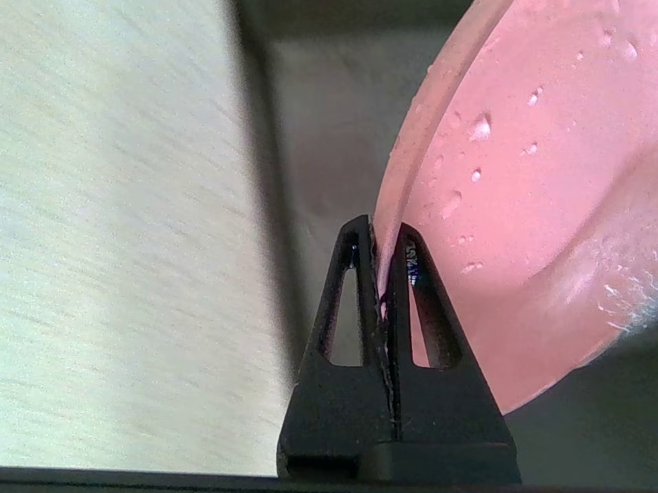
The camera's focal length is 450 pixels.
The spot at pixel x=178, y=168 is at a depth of 25.1 cm.
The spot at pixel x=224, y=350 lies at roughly 26.1 cm from the camera.
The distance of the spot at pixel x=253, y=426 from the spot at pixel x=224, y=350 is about 5.2 cm.
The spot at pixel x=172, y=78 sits 24.3 cm from the camera.
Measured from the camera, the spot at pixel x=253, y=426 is 27.0 cm away.
